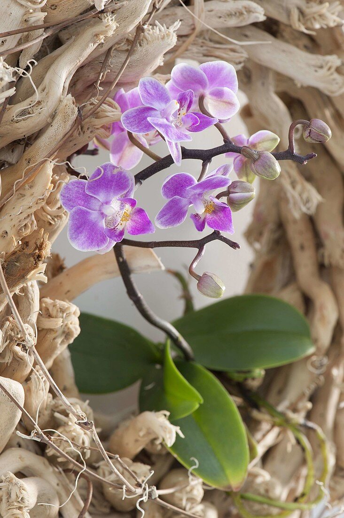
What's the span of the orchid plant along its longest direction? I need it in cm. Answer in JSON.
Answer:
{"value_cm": 25.4}
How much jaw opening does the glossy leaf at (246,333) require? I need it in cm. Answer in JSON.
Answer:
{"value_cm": 6.0}
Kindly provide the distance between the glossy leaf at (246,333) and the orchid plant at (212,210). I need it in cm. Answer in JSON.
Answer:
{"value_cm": 21.5}
